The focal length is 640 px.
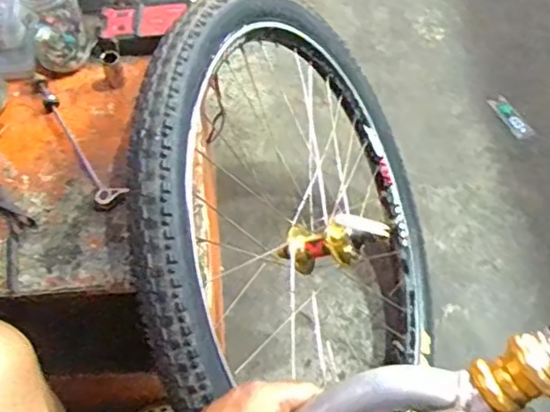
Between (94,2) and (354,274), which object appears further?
(354,274)

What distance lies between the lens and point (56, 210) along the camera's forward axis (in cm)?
62.4

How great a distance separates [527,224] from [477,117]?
23.5 cm

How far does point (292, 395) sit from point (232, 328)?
0.658m

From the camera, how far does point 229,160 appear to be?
126.3 cm

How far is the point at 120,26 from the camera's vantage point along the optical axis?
72.4 centimetres

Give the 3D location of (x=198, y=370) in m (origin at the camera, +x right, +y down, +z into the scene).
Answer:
(-0.064, 0.137, 0.530)

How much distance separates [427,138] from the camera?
1.242 metres

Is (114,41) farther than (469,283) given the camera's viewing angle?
No

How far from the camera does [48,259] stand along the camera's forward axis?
23.50 inches

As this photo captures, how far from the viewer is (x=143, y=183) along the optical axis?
0.539 m

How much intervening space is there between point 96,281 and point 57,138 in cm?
17.6

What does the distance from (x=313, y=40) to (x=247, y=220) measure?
396 millimetres

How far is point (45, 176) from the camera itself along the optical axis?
2.112 feet

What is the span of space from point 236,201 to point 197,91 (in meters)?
0.576

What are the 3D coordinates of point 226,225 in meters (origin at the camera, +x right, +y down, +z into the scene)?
(-0.089, 0.034, 1.153)

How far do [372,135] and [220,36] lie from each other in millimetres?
406

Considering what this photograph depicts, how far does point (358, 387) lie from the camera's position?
0.462 meters

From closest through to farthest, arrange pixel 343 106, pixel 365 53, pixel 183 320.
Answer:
pixel 183 320 → pixel 343 106 → pixel 365 53

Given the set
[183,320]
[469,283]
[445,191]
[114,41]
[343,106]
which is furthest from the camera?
[445,191]

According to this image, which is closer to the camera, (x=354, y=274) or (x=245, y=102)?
(x=354, y=274)

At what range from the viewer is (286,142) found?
49.75 inches

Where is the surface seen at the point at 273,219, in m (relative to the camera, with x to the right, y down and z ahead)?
(-0.004, 0.024, 1.160)
